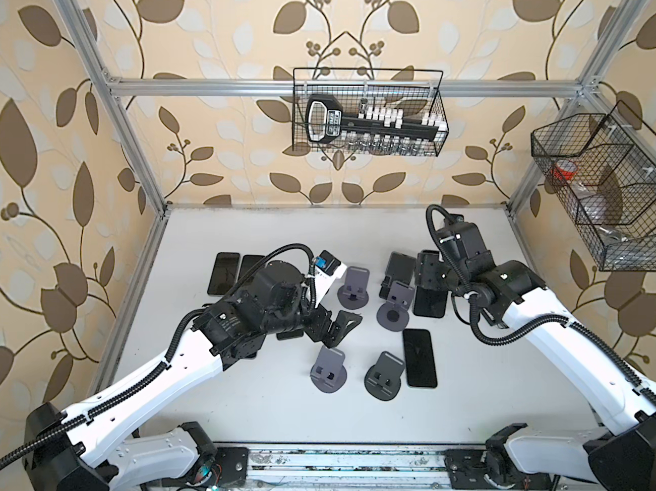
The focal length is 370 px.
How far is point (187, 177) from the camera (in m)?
1.18
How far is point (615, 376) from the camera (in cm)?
43.0
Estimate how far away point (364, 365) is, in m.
0.89
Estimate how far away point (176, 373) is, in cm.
46.6
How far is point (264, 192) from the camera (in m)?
1.22
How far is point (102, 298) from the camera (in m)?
0.96
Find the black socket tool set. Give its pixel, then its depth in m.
(326, 121), 0.862 m
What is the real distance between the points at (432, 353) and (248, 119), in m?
0.78
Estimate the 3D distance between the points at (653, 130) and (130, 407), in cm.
101.3
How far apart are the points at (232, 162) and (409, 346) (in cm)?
73.3
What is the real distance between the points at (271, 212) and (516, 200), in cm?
80.6
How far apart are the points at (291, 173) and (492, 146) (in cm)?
60.5
